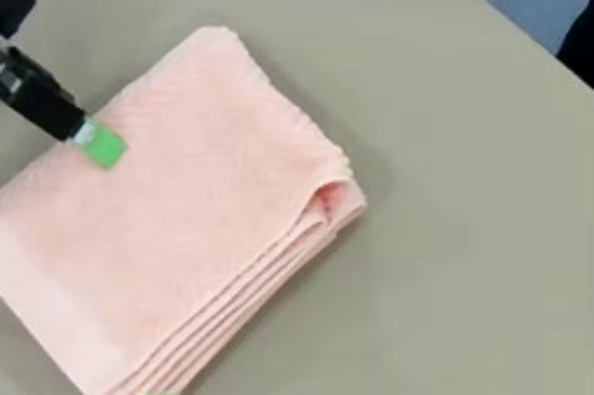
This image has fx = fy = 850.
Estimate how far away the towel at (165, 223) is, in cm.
63.8
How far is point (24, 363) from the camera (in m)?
0.616
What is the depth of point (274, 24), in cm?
70.2
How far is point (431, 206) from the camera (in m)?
0.677
